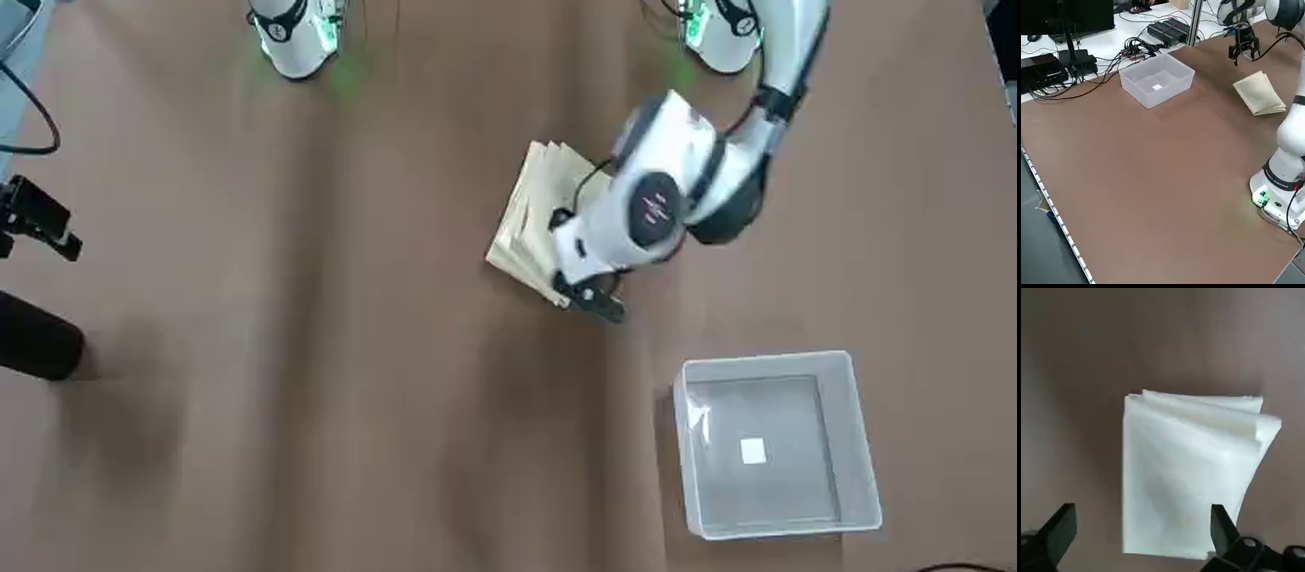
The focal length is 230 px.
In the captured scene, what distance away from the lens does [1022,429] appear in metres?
0.263

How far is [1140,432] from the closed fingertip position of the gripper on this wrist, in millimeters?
148

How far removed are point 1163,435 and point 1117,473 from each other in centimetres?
8.8

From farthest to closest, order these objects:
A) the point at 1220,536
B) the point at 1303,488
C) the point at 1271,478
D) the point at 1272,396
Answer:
the point at 1303,488, the point at 1271,478, the point at 1272,396, the point at 1220,536

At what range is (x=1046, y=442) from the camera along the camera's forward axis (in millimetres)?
276

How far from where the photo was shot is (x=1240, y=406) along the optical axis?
31.9 centimetres

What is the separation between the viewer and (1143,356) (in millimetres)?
270

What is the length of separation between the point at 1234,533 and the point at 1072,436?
0.757ft

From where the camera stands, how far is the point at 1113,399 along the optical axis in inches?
10.93

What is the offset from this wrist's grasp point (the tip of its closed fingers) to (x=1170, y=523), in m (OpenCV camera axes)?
(0.024, 0.089, 0.190)

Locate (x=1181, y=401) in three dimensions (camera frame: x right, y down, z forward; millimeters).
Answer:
(23, -35, 286)

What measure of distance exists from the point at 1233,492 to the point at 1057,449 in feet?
0.831

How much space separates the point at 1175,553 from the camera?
0.364m

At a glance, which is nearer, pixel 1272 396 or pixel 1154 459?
pixel 1154 459

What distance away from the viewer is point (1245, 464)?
0.323 m

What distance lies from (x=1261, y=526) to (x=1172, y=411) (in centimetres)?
32.7

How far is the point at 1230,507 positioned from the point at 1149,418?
0.194 m

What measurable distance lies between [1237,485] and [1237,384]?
5.79 inches

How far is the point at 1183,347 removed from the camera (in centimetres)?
28.2

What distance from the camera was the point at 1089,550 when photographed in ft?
1.173

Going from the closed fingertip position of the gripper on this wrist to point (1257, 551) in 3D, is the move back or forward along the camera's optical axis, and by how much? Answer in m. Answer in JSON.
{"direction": "back", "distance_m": 0.065}

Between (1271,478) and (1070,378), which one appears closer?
(1070,378)

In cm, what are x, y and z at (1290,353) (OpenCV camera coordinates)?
(18.1, -10.9, 33.0)

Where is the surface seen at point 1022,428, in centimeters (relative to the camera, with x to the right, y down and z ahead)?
(-16.4, -0.2, 26.2)

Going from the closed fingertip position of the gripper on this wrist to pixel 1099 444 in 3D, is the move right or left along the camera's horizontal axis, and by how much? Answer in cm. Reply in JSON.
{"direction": "left", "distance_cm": 7.0}

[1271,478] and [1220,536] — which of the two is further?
[1271,478]

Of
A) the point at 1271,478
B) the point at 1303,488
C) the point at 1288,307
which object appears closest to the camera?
the point at 1288,307
